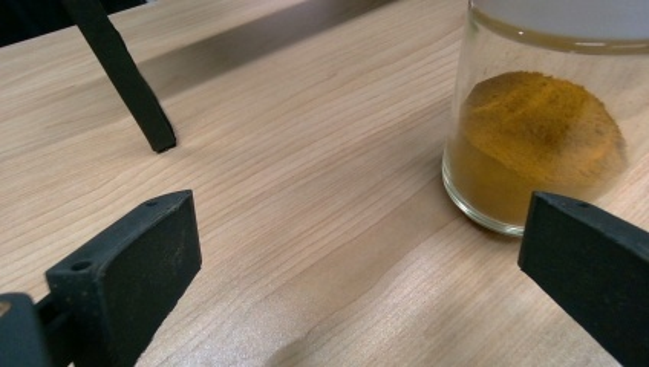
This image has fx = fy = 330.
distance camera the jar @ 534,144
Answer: About 5.3 in.
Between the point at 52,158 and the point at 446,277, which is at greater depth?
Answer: The point at 52,158, by depth.
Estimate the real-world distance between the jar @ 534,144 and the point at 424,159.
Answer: Approximately 3.5 in.
